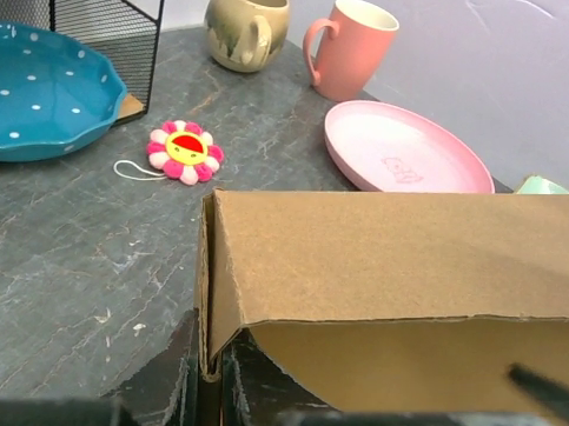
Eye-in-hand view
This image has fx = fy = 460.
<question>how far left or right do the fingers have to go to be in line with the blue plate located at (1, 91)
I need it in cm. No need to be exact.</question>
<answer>Approximately 19 cm left.</answer>
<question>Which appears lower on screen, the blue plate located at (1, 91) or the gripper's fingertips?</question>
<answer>In the picture, the gripper's fingertips appear lower than the blue plate located at (1, 91).</answer>
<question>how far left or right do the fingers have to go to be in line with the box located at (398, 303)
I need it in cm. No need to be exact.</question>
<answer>Approximately 4 cm right.</answer>
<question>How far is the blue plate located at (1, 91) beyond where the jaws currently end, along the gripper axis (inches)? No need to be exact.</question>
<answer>11 in ahead.</answer>
